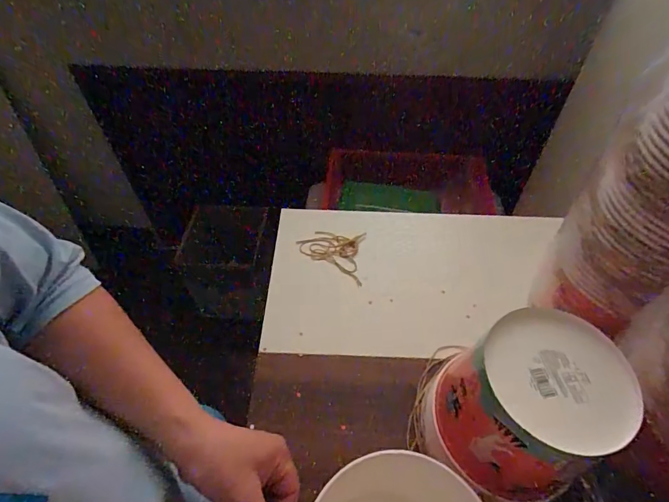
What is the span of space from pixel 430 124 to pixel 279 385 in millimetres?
957

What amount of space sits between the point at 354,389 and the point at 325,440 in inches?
2.93

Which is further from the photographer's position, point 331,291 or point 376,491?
point 331,291

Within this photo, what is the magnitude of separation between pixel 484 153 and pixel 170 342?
3.461 feet

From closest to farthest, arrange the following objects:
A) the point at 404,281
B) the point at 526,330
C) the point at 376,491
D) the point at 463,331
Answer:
the point at 526,330 < the point at 376,491 < the point at 463,331 < the point at 404,281

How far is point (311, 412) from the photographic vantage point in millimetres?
513

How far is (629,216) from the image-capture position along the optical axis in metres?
0.405

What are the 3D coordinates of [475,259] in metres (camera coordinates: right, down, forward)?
(0.239, 0.014, 0.670)

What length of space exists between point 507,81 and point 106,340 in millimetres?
1127

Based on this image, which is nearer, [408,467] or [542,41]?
[408,467]

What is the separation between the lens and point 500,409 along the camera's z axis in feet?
1.110

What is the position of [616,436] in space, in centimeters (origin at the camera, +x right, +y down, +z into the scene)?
(22.4, 14.7, 31.3)

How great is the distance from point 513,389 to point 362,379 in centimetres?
23.6

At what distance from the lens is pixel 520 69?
3.478 feet

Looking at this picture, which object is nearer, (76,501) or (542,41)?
(76,501)

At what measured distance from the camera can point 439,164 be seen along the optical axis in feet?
4.015

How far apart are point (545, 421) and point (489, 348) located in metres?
0.072

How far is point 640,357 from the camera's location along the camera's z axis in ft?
1.251

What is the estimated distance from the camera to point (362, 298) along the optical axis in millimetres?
616

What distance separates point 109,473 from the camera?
0.250 meters

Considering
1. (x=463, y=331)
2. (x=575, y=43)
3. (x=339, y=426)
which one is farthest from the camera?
(x=575, y=43)

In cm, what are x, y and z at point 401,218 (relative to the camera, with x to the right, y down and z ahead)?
(12.3, -6.0, 72.8)

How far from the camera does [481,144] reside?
1.180m
